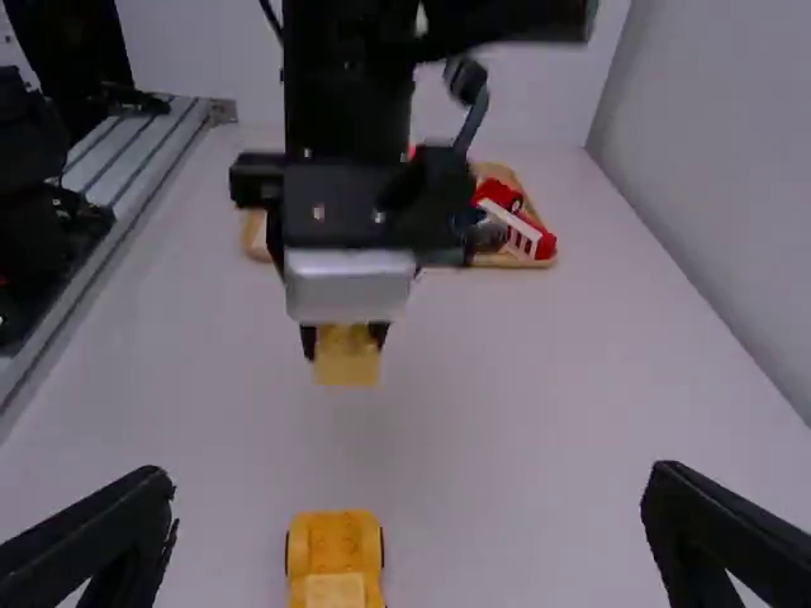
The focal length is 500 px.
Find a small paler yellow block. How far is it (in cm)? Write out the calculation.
Location: (347, 354)
Endpoints: (316, 355), (379, 355)
Span in the image = 379 - 316 = 63 px
Actual span ≈ 3.2 cm
Depth = focal length * actual span / span in the image = 500 * 3.2 / 63 = 25.4 cm
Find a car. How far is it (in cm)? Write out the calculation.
Location: (333, 547)
Endpoints: (285, 559), (383, 559)
Span in the image = 383 - 285 = 98 px
Actual span ≈ 5.7 cm
Depth = focal length * actual span / span in the image = 500 * 5.7 / 98 = 29.1 cm
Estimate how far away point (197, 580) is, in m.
0.303
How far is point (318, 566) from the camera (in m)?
0.293
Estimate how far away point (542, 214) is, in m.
0.707
